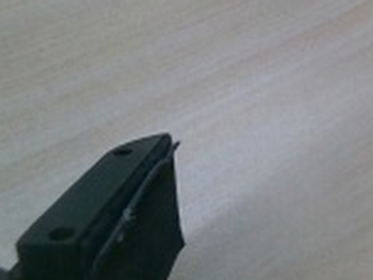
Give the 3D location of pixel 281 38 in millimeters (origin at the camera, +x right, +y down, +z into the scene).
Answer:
(29, -31, 161)

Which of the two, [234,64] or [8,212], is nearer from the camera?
[8,212]

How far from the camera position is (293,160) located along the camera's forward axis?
5.65 inches

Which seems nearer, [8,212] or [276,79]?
[8,212]

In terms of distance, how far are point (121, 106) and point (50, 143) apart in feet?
0.064

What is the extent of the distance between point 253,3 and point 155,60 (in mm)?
37

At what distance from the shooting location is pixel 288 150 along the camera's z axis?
0.474ft

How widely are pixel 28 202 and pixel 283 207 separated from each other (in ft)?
0.200

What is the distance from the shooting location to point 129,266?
80 millimetres

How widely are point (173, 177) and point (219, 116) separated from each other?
0.053m

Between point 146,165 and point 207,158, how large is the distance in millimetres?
54

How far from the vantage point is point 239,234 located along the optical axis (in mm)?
134

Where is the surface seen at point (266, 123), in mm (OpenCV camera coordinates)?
(22, -4, 148)

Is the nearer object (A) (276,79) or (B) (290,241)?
(B) (290,241)

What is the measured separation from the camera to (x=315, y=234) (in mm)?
135

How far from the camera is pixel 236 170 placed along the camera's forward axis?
141mm

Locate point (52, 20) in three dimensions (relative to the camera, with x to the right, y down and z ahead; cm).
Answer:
(-3.5, -3.3, 15.8)

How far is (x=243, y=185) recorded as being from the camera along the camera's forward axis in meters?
0.140

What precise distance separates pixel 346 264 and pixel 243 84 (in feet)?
0.189

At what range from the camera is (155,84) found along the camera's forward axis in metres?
0.151

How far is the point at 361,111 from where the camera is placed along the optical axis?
15.1 cm
